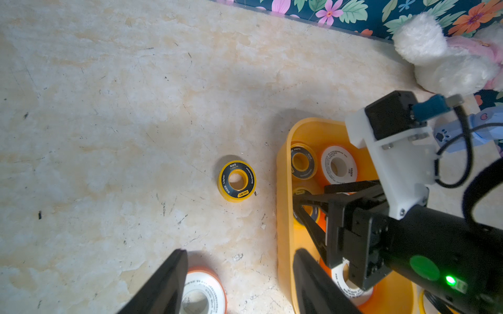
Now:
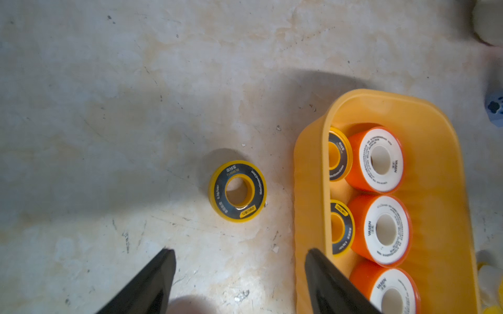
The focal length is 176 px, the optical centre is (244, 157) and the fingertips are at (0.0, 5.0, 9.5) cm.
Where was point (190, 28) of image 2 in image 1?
[211, 83]
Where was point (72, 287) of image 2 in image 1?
[128, 233]
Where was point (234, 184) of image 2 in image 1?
[235, 178]
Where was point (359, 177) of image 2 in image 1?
[322, 177]
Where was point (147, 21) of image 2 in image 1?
[187, 79]
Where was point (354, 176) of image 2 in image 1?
[319, 176]
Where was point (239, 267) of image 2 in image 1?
[236, 236]
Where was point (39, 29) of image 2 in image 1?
[128, 84]
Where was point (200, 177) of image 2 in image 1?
[212, 171]
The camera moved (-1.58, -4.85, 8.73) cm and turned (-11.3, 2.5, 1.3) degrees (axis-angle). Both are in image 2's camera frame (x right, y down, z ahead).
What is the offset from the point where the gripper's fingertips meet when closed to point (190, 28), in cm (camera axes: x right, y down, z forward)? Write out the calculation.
Same point in image 1: (211, 83)
Lens distortion: small
Without the rotation = (211, 83) rotated by (11.3, -2.5, -1.3) degrees = (196, 38)
Disparity in y = 38 − 28 = 10 px
Pixels from centre = 38 − 157 = -119 px
Depth = (focal length × move down − pixels from centre × move ahead) / disparity = (176 × (-4.85) − (-119) × 8.73) / 10 = (-853.6 − (-1038.87)) / 10 = 185.27 / 10 = 18.5 cm
Right of the camera ≈ -5.8 cm
Down from the camera ≈ -12.7 cm
From the fingertips = (right, down, depth) − fingertips = (-5.8, -12.7, 18.5) − (0.0, 5.0, 9.5) = (-5.8, -17.7, 9.0) cm
Would closing now pinch that exact spot? no
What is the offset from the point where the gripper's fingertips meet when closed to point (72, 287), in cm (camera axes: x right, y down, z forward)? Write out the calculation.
Same point in image 1: (128, 233)
Lens distortion: small
Without the rotation = (128, 233) rotated by (11.3, -2.5, -1.3) degrees = (126, 199)
Disparity in y = 199 − 287 = -88 px
Pixels from centre = 199 − 157 = 42 px
Depth = (focal length × move down − pixels from centre × move ahead) / disparity = (176 × (-4.85) − 42 × 8.73) / (-88) = (-853.6 − 366.66) / (-88) = -1220.26 / (-88) = 13.9 cm
Right of the camera ≈ -13.7 cm
Down from the camera ≈ 9.8 cm
From the fingertips = (right, down, depth) − fingertips = (-13.7, 9.8, 13.9) − (0.0, 5.0, 9.5) = (-13.7, 4.8, 4.4) cm
Would closing now pinch that exact spot? no
